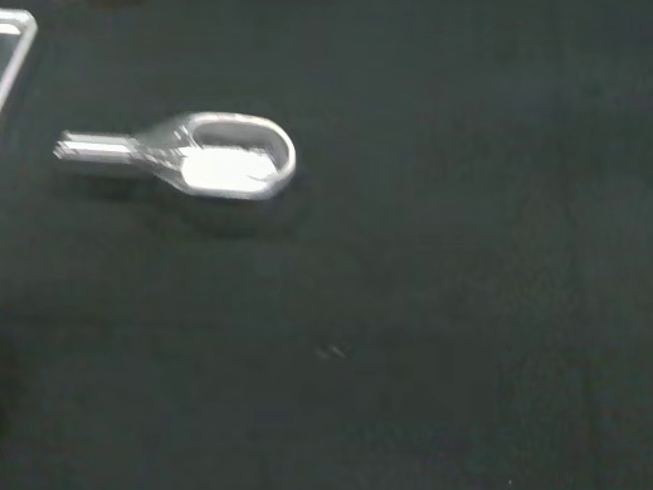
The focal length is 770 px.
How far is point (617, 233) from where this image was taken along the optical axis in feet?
1.08

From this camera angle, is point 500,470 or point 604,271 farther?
point 604,271

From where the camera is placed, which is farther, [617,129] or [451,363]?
[617,129]

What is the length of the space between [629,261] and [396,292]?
0.10m

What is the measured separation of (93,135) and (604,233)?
9.14 inches

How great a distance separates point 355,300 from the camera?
0.32m

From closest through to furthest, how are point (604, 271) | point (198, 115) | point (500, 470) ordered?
1. point (500, 470)
2. point (604, 271)
3. point (198, 115)

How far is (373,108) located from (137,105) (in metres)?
0.11

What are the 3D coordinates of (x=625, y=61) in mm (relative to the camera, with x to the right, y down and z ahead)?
(147, -90, 378)

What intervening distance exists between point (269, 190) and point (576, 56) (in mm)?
169

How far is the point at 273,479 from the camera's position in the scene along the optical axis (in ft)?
0.92

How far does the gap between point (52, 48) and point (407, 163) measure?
0.19m

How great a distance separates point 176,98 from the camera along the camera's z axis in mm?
374

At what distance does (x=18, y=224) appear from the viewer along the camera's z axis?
0.34 meters

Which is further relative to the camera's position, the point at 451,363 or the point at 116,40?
the point at 116,40

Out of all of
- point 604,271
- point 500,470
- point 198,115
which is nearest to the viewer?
point 500,470

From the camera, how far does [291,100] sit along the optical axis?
1.221 ft

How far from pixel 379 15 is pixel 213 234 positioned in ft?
0.50

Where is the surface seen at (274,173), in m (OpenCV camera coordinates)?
(-0.023, -0.032, 0.346)

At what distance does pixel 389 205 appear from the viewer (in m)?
0.34

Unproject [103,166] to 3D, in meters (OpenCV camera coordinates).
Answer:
(-0.101, -0.036, 0.352)

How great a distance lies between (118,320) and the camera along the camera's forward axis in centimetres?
31.5

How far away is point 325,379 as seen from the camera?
300 mm
